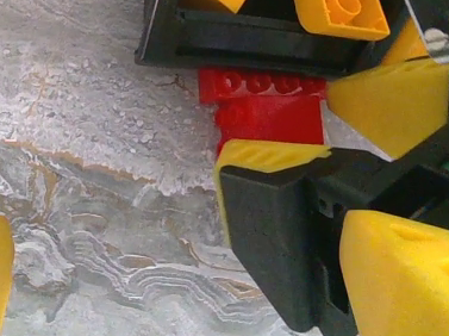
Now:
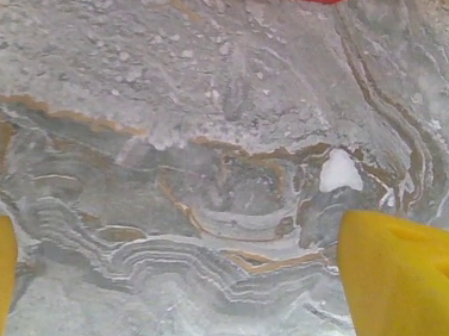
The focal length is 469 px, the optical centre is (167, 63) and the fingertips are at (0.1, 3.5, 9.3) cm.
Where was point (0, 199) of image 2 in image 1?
[46, 231]
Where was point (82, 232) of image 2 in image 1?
[106, 259]
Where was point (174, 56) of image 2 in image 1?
[177, 123]
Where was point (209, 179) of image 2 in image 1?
[204, 219]
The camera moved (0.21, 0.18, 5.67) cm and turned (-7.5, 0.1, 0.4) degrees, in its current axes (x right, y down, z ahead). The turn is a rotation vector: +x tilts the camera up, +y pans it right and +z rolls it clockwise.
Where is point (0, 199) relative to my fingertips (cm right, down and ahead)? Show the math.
Match in image 1: (46, 231)
Lens distortion: small
Corrected for the turn = (46, 231) rotated by (7.5, -0.1, -0.4) degrees = (51, 165)
Disparity in x = 51 − 0 = 51 px
Pixels from centre = 51 − 167 = -116 px
Depth = (focal length × move right − pixels from centre × move ahead) ÷ disparity = (469 × 0.21 − (-116) × 5.67) ÷ 51 = (98.49 − (-657.72)) ÷ 51 = 756.21 ÷ 51 = 14.8 cm
Right of the camera = (x − centre x) × depth ÷ focal length = (0 − 167) × 14.8 ÷ 469 = -5.3 cm
Down from the camera = (y − centre y) × depth ÷ focal length = (199 − 63) × 14.8 ÷ 469 = 4.3 cm
Offset = (right, down, depth) − fingertips = (-5.3, 4.3, 14.8) − (0.1, 3.5, 9.3) = (-5.4, 0.8, 5.5) cm
Is that point where the fingertips would close? no
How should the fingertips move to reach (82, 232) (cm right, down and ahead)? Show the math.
Match in image 1: (106, 259)
Lens distortion: small
Corrected for the turn = (106, 259) rotated by (7.5, -0.1, -0.4) degrees = (109, 191)
Disparity in y = 191 − 232 = -41 px
Pixels from centre = 191 − 63 = 128 px
Depth = (focal length × move down − pixels from centre × move ahead) ÷ disparity = (469 × 0.18 − 128 × 5.67) ÷ (-41) = (84.42 − 725.76) ÷ (-41) = -641.34 ÷ (-41) = 15.6 cm
Right of the camera = (x − centre x) × depth ÷ focal length = (82 − 167) × 15.6 ÷ 469 = -2.8 cm
Down from the camera = (y − centre y) × depth ÷ focal length = (232 − 63) × 15.6 ÷ 469 = 5.6 cm
Offset = (right, down, depth) − fingertips = (-2.8, 5.6, 15.6) − (0.1, 3.5, 9.3) = (-2.9, 2.1, 6.3) cm
Is that point where the fingertips would close? no
